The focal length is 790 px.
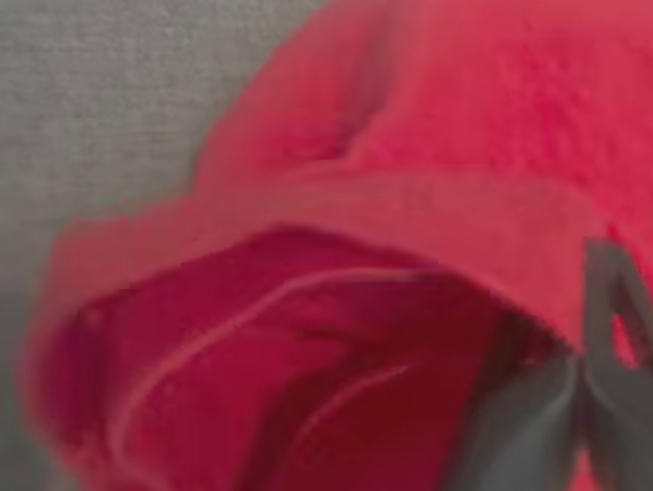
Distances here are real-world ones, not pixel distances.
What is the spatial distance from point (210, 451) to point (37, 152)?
0.169 ft

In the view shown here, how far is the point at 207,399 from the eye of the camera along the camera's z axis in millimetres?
128

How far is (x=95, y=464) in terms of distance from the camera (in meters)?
0.127

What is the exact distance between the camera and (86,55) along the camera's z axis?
139 millimetres

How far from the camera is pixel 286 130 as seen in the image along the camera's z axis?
133 mm

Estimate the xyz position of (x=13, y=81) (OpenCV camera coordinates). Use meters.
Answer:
(-0.045, -0.025, 0.136)

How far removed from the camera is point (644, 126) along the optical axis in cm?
13.5

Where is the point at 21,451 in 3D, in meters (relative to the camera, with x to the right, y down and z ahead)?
(-0.042, 0.029, 0.133)

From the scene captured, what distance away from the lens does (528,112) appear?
0.134 metres

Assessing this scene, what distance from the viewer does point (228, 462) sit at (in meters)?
0.129

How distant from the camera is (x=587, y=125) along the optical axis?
0.135 m

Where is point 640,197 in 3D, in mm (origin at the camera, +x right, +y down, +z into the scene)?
(56, -8, 137)

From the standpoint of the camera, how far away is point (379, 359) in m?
0.129

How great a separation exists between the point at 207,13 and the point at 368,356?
0.064 m
